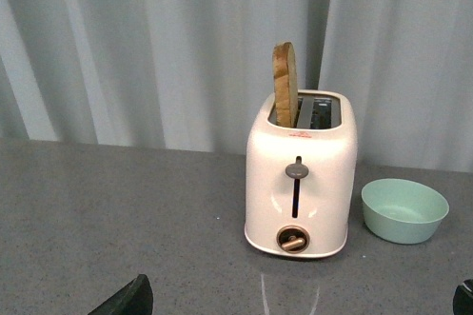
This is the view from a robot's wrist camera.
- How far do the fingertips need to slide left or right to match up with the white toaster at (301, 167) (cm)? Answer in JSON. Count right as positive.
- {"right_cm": 2.7}
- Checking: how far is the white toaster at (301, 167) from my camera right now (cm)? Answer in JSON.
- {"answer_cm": 38.9}
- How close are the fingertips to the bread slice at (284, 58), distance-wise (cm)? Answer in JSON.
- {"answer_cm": 39.3}
